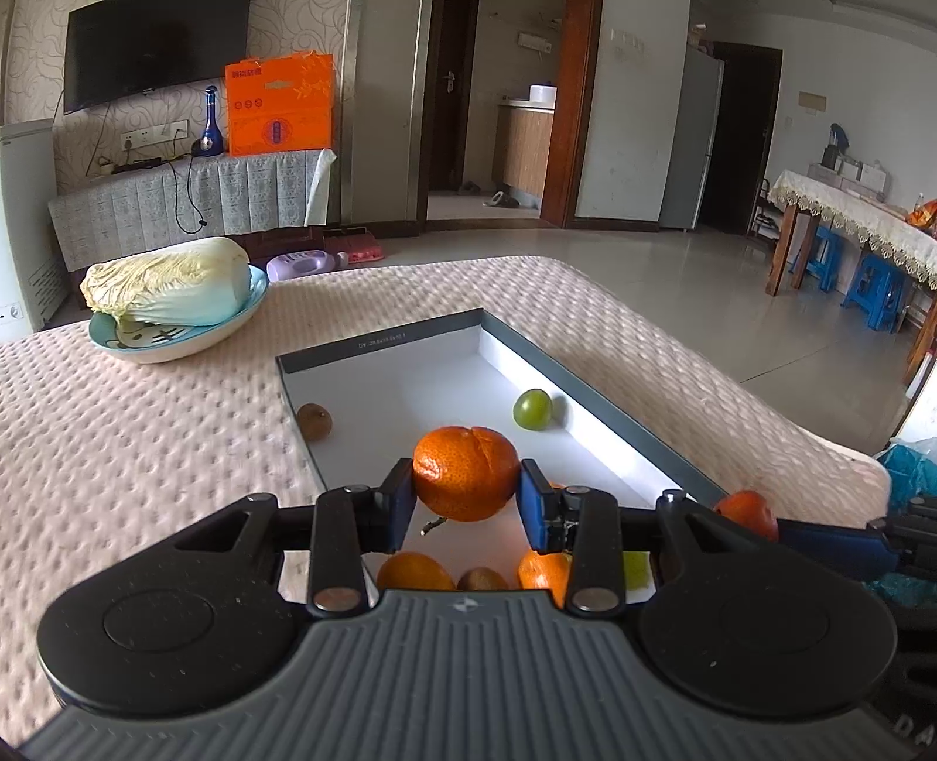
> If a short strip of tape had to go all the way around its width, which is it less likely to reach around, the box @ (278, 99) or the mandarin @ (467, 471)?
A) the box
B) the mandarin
A
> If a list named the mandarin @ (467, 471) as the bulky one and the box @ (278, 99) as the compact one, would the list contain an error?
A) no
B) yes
B
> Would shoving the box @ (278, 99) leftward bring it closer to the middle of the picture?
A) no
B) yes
A
